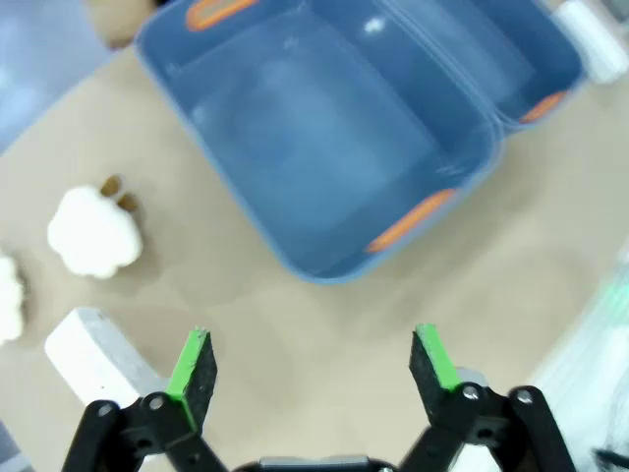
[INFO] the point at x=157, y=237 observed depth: 31.6 cm.
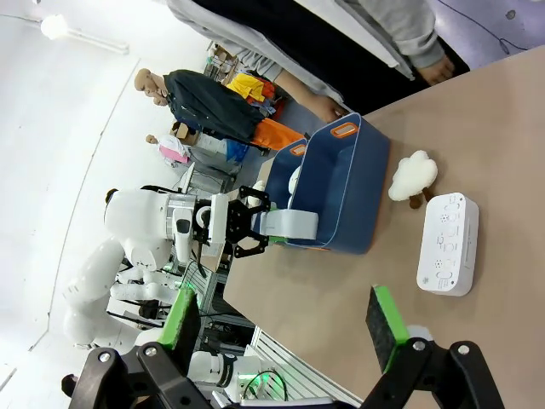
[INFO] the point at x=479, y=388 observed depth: 6.4 cm.
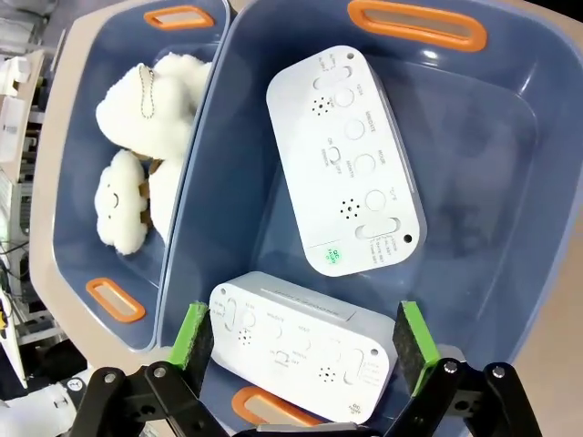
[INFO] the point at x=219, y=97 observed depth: 18.4 cm.
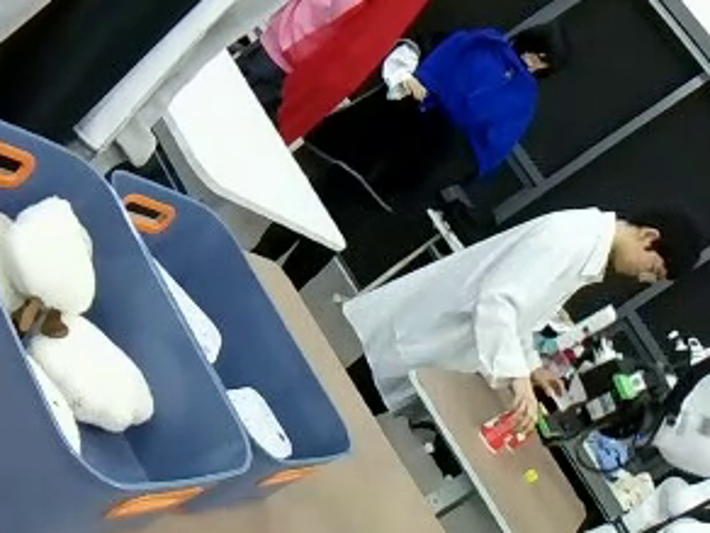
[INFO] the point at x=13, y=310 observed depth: 54.5 cm.
